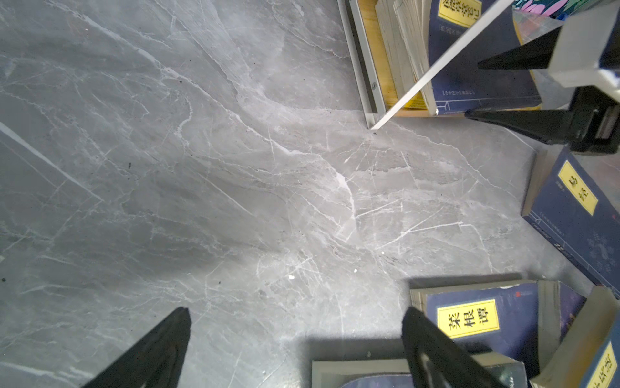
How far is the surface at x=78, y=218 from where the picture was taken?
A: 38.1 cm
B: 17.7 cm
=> B: 17.7 cm
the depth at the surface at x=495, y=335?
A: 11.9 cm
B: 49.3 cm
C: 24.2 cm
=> C: 24.2 cm
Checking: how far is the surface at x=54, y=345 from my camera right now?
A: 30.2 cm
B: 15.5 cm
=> B: 15.5 cm
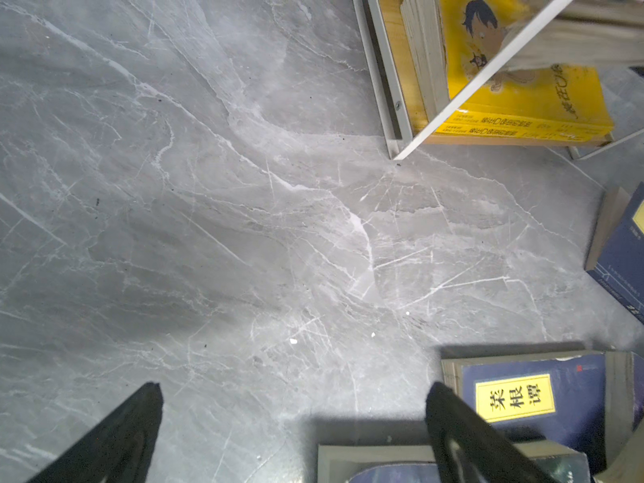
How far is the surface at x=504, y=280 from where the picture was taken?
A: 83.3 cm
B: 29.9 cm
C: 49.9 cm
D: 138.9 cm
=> B: 29.9 cm
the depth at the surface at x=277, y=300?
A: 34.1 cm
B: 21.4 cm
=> B: 21.4 cm
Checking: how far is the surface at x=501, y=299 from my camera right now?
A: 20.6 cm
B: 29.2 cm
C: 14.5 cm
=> B: 29.2 cm
